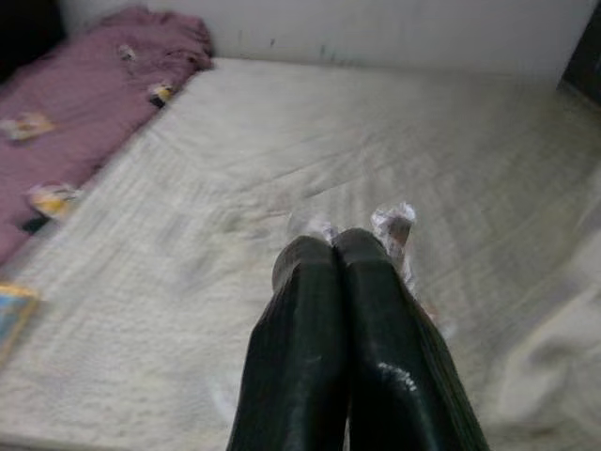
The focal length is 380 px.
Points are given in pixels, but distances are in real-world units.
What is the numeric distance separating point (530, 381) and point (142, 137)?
883 millimetres

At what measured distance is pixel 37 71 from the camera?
1093 mm

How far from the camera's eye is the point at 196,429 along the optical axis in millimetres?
417

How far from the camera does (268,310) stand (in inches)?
2.73

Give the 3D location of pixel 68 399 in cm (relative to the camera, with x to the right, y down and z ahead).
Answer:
(-26.4, 20.0, 43.7)

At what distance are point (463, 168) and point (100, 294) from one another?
0.770 metres

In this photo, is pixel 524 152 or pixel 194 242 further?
pixel 524 152

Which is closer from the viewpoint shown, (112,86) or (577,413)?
(577,413)

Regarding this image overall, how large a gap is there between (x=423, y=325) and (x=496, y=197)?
0.827 m

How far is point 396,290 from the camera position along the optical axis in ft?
0.227

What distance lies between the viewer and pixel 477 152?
0.937m

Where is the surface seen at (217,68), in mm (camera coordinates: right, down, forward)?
(-282, -528, 1299)

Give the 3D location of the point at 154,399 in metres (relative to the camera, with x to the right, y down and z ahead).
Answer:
(-0.168, 0.202, 0.440)

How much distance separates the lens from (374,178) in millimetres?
822

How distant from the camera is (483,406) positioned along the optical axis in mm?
453

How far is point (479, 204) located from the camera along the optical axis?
77.3 cm

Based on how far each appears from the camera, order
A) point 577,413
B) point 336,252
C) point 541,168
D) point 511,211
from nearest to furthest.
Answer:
point 336,252, point 577,413, point 511,211, point 541,168

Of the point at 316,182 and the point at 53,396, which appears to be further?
the point at 316,182

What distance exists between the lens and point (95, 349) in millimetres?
486

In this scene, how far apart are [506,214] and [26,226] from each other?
86.8 centimetres

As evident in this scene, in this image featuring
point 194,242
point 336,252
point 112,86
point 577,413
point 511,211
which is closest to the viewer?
point 336,252

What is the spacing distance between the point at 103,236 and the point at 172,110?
1.653 ft

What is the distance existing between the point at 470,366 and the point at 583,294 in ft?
0.515
